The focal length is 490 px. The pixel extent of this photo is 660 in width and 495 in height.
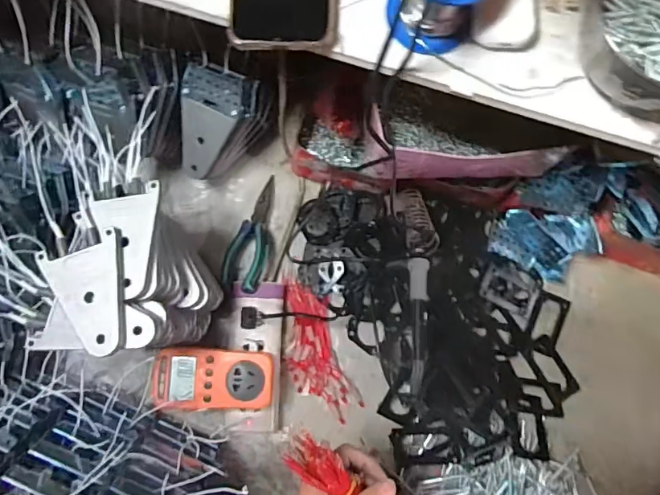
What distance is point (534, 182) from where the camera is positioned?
22.91 inches

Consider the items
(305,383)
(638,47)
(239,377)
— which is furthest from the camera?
(305,383)

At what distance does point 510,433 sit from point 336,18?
0.484m

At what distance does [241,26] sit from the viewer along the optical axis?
16.09 inches

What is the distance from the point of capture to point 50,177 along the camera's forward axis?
0.481m

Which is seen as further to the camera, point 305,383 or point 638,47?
point 305,383

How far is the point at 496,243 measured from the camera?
0.621 meters

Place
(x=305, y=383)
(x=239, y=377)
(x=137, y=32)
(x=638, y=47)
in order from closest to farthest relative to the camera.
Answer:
(x=638, y=47) < (x=137, y=32) < (x=239, y=377) < (x=305, y=383)

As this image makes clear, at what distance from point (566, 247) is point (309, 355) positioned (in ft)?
1.102

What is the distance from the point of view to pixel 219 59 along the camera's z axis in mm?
512

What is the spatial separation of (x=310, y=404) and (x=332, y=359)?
2.36 inches

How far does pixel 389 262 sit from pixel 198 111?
28.9 centimetres

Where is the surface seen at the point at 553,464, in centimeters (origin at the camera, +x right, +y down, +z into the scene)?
(25.8, 25.0, 57.9)

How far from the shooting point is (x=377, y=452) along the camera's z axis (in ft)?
1.891

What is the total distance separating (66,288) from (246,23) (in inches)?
10.65

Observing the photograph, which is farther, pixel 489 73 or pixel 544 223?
pixel 544 223

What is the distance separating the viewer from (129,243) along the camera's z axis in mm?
426

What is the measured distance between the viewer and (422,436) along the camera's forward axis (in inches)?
23.08

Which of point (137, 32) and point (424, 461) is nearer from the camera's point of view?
point (137, 32)

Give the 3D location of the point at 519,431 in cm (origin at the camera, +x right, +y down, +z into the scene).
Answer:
(22.3, 21.7, 58.9)

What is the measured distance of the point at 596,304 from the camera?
24.72 inches

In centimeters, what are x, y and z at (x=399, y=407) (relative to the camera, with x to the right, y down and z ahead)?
(8.3, 19.2, 59.3)

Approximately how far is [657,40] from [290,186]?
41.6 cm
